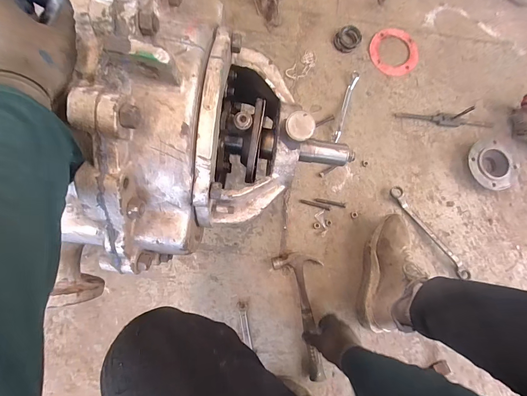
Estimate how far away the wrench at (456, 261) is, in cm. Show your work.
Edge pixels: (392, 187), (468, 279)
True span across the line of sight: about 33.7 cm
Span in the image = sqrt((468 - 392)^2 + (279 - 187)^2) = 119 px
Focal length: about 270 px
Depth = focal length * true span / span in the image = 270 * 33.7 / 119 = 76.5 cm
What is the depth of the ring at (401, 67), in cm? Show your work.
Edge pixels: (368, 52), (418, 52)
True span across the line of sight: about 15.4 cm
Span in the image = 418 - 368 = 50 px
Depth = focal length * true span / span in the image = 270 * 15.4 / 50 = 83.2 cm
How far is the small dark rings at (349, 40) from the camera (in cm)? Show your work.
Edge pixels: (333, 39), (361, 39)
True span across the line of sight: about 8.6 cm
Span in the image = 361 - 333 = 28 px
Depth = focal length * true span / span in the image = 270 * 8.6 / 28 = 82.9 cm
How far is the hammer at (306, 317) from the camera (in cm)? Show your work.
Edge pixels: (282, 253), (324, 379)
True span across the line of sight: about 34.2 cm
Span in the image = sqrt((324 - 282)^2 + (379 - 253)^2) = 133 px
Depth = focal length * true span / span in the image = 270 * 34.2 / 133 = 69.4 cm
